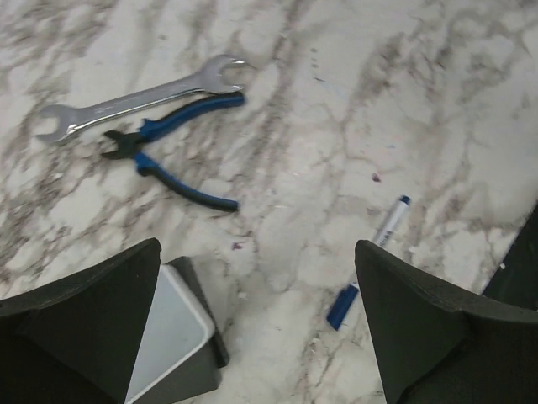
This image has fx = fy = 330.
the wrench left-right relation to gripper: left
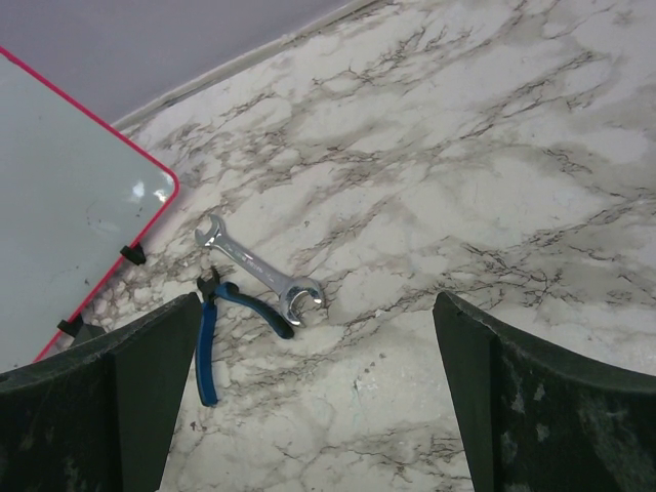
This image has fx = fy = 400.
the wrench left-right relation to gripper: left
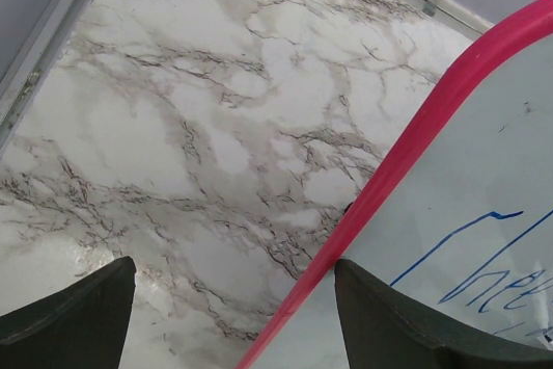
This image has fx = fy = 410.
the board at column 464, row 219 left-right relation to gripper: right
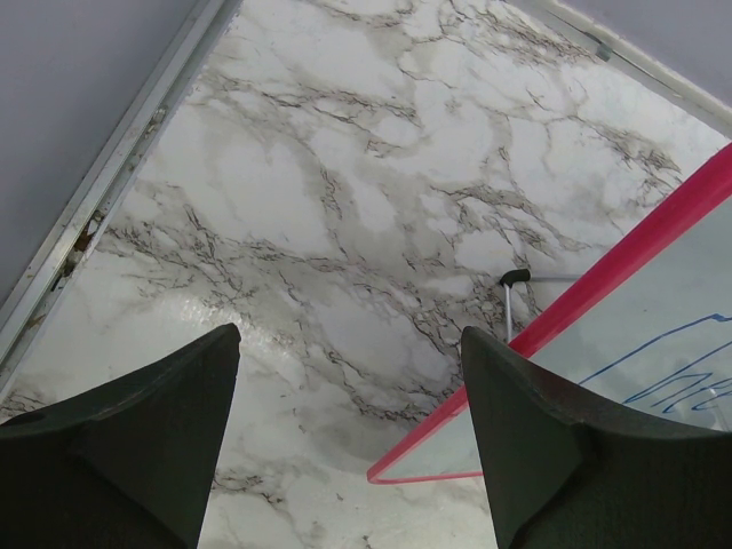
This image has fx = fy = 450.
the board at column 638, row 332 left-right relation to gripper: right
